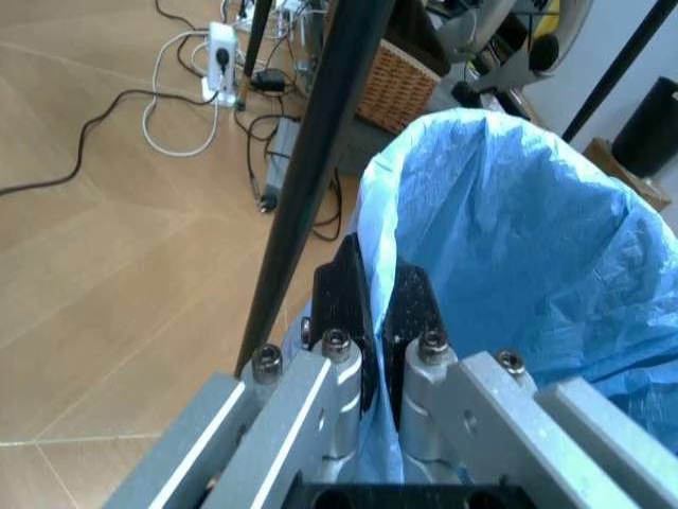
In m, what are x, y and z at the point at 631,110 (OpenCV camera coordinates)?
(1.363, -0.498, 1.583)

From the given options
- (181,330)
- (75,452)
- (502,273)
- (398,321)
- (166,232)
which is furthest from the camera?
(166,232)

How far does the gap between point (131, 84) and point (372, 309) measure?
3.651 ft

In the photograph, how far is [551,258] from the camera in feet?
0.722

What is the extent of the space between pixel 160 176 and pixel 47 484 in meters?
0.522

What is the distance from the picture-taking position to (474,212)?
203 millimetres

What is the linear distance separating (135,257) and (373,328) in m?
0.743

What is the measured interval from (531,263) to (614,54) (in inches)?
79.04

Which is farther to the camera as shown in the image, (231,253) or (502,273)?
(231,253)

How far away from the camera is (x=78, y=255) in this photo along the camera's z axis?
664mm

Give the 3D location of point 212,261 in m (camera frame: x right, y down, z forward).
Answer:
(-0.282, 0.012, 0.761)

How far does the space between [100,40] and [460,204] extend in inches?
48.04

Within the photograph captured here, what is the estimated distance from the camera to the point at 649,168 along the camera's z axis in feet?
4.661

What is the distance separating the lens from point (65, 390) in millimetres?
544

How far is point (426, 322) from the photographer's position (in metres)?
0.094

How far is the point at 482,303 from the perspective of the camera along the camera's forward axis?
9.59 inches

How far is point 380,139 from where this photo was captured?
1.058 m

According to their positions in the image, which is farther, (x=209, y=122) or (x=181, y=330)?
(x=209, y=122)

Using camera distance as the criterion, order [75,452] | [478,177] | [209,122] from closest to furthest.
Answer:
[478,177] < [75,452] < [209,122]

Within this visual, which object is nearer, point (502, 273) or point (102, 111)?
point (502, 273)

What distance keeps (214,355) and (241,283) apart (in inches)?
5.62

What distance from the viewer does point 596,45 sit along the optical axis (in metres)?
1.721

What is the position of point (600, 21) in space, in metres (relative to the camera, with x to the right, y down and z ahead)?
(1.312, -0.873, 1.710)
